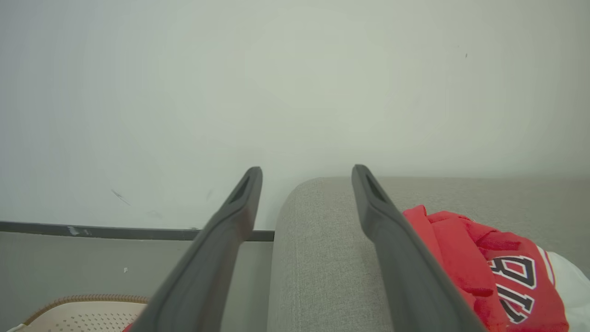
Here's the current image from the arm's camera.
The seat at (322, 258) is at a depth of 11.7 inches.
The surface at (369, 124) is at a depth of 20.6 inches.
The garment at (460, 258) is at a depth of 7.7 inches.
